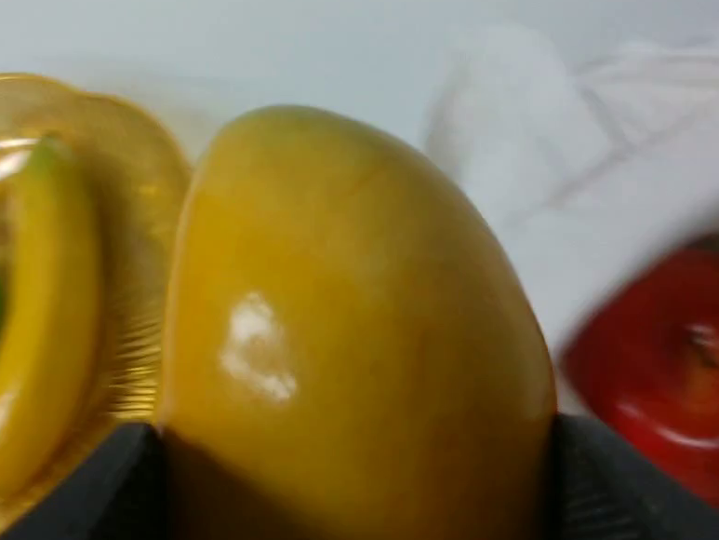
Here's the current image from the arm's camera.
The camera sees the spot at pixel <547, 242> at a depth of 0.221 m.
Between the spot at pixel <99, 97> and the spot at pixel <348, 490>, the distance is 0.340 m.
The spot at pixel <681, 204> appears at a camera distance of 0.213 m.
For the spot at pixel <532, 441> versus the spot at pixel <86, 66>, the deeper object is the spot at pixel <86, 66>.
The z-distance from the camera to the spot at pixel <99, 97> is 0.398 m.
From the look of it, the spot at pixel <348, 490> is 0.100 m from the camera.
Straight-line distance, the spot at pixel <86, 66> to the spot at pixel <547, 242>: 0.319 m.
The 3D distance between the spot at pixel <681, 204> and the spot at pixel <532, 441> comes to 0.124 m.
